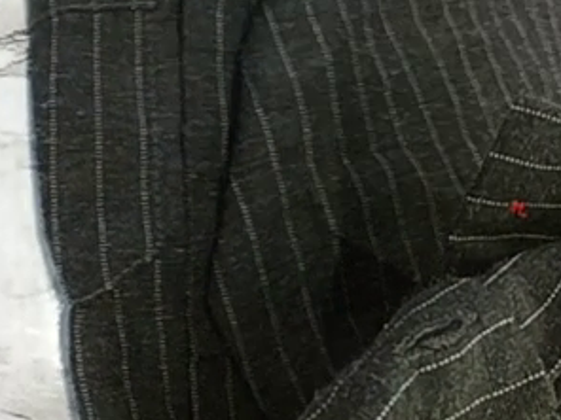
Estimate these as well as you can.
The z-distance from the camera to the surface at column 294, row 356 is 0.173 metres.
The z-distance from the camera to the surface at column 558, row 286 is 0.110 metres.
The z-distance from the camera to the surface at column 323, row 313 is 0.178 metres.
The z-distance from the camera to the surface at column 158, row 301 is 0.163 metres.
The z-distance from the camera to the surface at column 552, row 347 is 0.105 metres.
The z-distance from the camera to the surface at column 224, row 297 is 0.167 metres.
